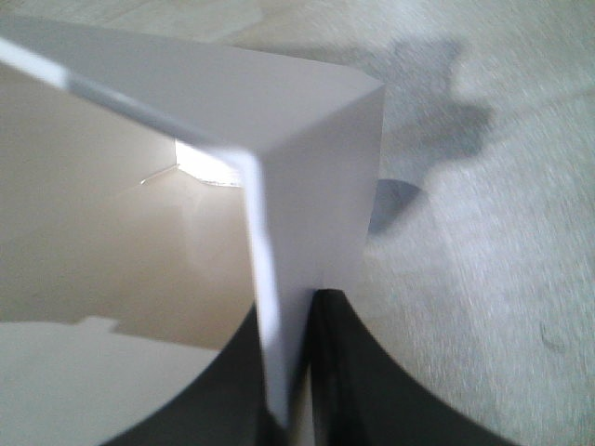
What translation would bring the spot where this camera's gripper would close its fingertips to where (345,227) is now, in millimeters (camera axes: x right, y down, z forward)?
(15, -24, 40)

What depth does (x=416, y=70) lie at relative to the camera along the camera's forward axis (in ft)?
2.136

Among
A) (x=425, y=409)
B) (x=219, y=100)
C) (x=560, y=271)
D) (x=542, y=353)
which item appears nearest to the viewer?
(x=425, y=409)

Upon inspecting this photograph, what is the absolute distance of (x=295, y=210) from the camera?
9.2 cm

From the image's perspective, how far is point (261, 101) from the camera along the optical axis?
0.105 metres

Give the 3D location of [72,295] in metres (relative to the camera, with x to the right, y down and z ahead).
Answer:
(-0.173, 0.065, 0.349)

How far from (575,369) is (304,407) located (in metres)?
1.193

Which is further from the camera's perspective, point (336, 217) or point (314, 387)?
point (336, 217)

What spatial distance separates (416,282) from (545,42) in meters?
0.371

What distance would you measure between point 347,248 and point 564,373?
0.966 meters

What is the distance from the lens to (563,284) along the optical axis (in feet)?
3.465

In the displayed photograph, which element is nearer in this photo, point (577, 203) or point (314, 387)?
point (314, 387)

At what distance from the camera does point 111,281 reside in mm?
368

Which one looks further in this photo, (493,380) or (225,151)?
(493,380)

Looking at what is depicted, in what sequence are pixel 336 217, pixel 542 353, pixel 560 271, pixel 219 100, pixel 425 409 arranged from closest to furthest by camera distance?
pixel 425 409, pixel 219 100, pixel 336 217, pixel 542 353, pixel 560 271

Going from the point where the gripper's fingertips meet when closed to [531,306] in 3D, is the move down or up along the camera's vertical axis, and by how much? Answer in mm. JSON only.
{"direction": "down", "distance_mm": 184}

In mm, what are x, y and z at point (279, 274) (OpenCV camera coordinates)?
(-4, 13, 87)

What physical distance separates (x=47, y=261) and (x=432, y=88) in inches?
20.09

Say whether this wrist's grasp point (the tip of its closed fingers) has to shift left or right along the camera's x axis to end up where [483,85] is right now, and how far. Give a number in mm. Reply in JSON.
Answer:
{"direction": "right", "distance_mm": 246}

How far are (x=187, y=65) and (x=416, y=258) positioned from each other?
0.598m

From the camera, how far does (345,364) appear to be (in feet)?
0.262

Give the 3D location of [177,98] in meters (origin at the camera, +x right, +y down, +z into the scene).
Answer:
(-0.024, -0.021, 0.088)

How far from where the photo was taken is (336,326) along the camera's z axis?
93 mm

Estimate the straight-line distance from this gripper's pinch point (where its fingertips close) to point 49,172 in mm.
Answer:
332

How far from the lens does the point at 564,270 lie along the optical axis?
104.2cm

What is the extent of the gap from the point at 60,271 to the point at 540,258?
2.811 ft

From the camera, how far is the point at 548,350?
2.588 feet
